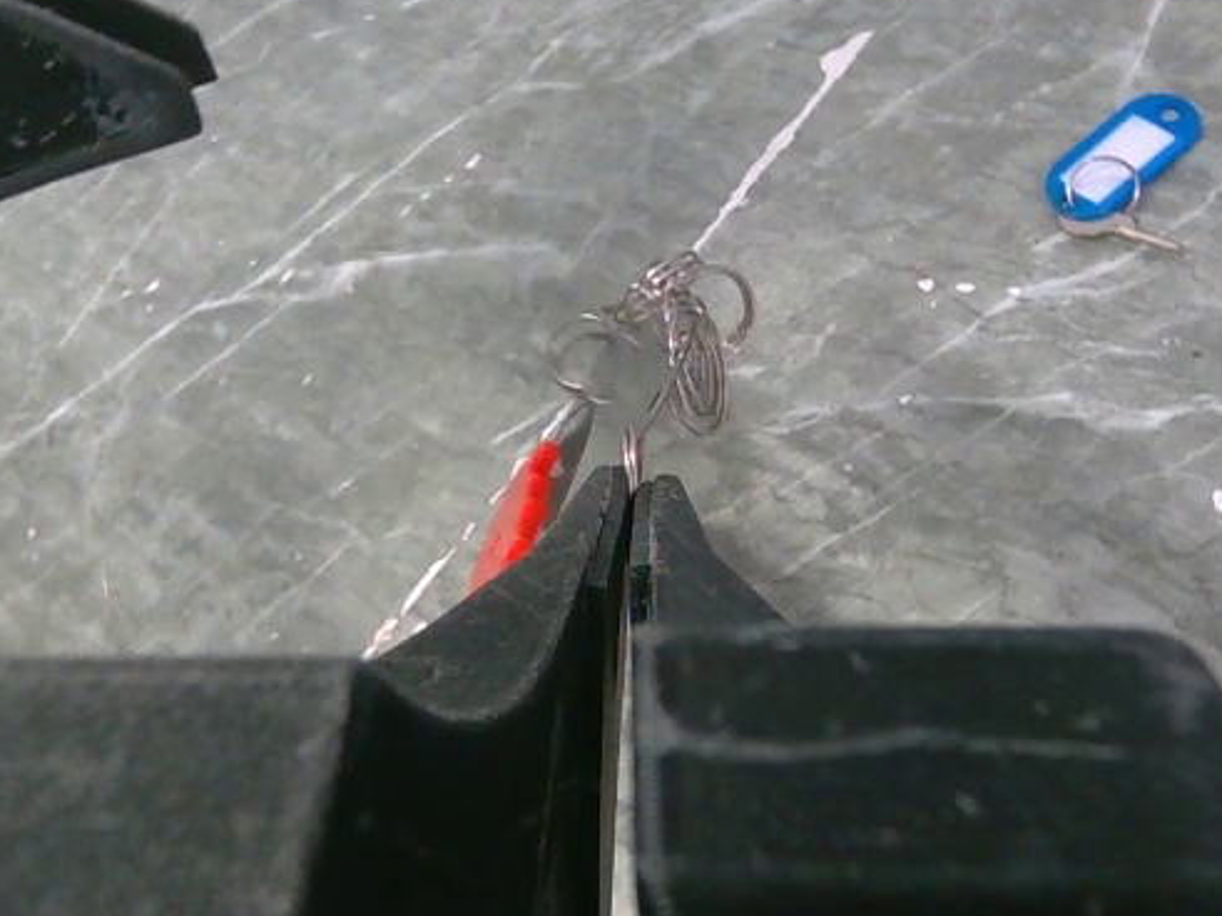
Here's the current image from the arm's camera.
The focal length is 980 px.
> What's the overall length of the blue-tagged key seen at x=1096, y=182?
2.0 inches
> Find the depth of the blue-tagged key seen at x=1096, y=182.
10.6 inches
